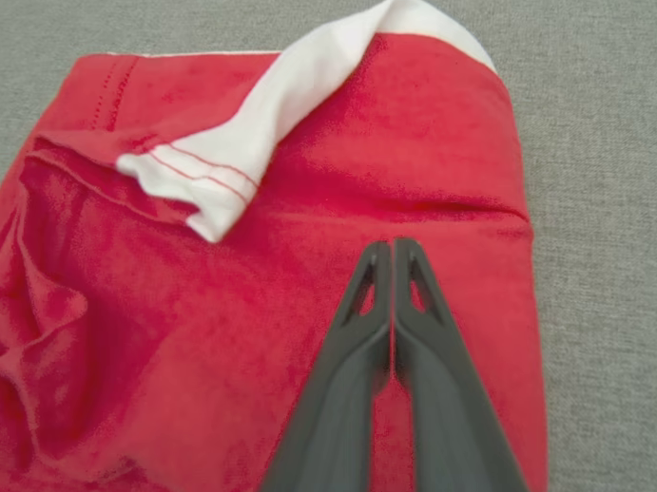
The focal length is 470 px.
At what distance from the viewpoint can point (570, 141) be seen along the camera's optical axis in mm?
172

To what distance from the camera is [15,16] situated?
0.977 feet

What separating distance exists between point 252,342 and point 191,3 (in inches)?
8.86

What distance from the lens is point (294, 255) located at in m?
0.13

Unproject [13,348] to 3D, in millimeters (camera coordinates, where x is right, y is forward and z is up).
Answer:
(-76, 122, -25)

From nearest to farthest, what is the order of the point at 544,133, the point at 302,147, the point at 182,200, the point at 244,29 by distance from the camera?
the point at 182,200
the point at 302,147
the point at 544,133
the point at 244,29

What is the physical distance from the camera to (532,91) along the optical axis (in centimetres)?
18.7

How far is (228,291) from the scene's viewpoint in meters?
0.13

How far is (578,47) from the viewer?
195 millimetres

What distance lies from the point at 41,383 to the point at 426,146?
117 millimetres

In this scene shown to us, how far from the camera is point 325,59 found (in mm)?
137

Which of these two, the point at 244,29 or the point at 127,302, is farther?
the point at 244,29

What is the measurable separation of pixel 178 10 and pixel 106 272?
19.4cm

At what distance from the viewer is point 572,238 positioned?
0.508 feet

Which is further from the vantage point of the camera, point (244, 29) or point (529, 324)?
point (244, 29)

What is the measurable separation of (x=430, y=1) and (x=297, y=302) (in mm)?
186

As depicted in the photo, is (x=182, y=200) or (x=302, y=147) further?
(x=302, y=147)

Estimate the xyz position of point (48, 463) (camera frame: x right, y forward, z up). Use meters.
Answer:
(-0.066, 0.119, -0.052)

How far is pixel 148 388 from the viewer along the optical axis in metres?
0.12

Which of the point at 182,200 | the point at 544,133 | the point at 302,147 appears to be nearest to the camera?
the point at 182,200

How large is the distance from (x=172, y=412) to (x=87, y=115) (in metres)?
0.10

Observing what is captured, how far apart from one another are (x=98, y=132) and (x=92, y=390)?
6.9cm

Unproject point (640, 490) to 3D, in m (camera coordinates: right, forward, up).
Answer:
(0.085, 0.123, -0.067)
